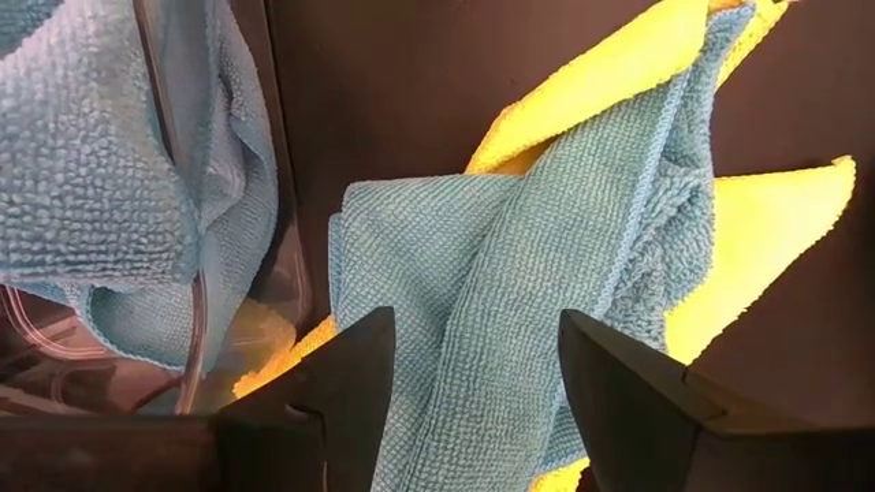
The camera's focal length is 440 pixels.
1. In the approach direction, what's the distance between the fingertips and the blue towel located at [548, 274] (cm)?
~2.3 centimetres.
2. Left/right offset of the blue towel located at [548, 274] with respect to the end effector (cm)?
Right: 2.1 centimetres.
